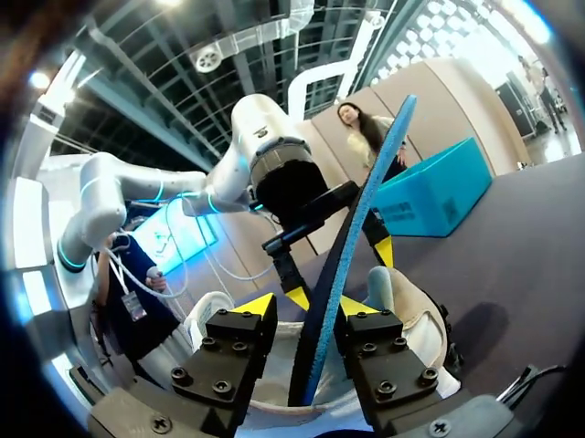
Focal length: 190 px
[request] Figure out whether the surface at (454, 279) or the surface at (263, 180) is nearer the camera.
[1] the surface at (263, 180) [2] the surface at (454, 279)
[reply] 1
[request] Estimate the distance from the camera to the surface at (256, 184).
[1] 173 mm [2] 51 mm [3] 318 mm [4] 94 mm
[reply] 1
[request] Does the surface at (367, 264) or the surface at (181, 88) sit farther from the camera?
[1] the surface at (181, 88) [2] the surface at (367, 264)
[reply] 1
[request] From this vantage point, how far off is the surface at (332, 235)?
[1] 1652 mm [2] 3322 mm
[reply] 1
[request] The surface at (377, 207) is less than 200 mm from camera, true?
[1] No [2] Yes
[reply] 1
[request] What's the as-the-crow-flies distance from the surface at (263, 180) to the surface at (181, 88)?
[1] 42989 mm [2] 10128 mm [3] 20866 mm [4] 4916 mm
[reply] 4
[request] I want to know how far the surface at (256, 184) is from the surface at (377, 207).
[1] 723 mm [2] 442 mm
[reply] 2
